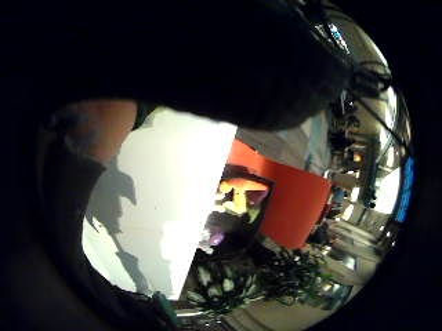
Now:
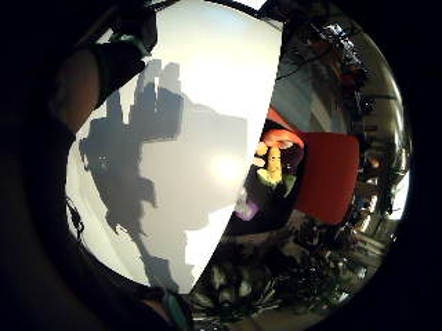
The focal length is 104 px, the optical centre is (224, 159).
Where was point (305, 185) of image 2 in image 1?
[269, 214]
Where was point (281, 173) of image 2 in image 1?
[245, 205]
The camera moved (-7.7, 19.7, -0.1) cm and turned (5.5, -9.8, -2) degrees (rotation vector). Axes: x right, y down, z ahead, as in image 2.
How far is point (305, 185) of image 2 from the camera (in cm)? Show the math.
Same point in image 1: (269, 214)
Lens distortion: too large to triangulate
Estimated depth ≈ 36.3 cm
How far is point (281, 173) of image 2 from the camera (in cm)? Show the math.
Same point in image 1: (245, 205)
Lens distortion: too large to triangulate
Estimated depth ≈ 39.6 cm
